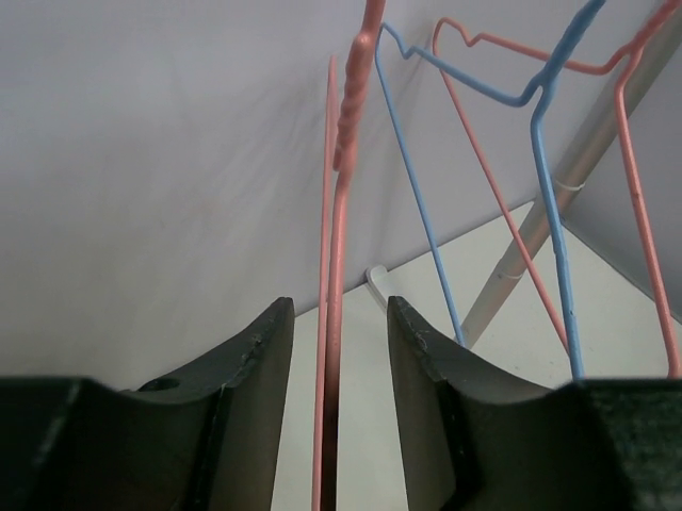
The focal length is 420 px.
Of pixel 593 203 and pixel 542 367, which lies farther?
pixel 593 203

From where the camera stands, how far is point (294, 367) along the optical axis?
0.561 metres

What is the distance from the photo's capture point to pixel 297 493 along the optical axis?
0.470m

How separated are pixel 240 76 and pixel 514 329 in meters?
0.522

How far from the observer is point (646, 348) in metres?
0.625

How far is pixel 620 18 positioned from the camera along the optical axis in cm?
52.8

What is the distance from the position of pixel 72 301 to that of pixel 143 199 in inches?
4.77

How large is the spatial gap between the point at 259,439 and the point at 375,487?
1.488 feet

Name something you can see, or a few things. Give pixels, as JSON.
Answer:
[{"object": "pink hanger", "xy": [339, 213]}, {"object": "pale blue hanger", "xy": [542, 164]}]

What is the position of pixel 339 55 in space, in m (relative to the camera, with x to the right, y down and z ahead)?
(-0.004, -0.165, 0.337)

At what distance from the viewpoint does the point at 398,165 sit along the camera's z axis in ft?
1.603

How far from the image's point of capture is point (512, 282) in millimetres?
370

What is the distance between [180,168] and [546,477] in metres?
0.338

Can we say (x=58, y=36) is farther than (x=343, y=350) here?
No

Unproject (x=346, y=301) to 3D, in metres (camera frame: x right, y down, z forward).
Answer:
(0.003, 0.065, 0.632)

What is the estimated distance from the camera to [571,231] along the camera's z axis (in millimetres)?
789

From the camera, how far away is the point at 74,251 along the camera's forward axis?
0.329 metres

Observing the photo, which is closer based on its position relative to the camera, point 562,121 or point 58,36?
point 58,36
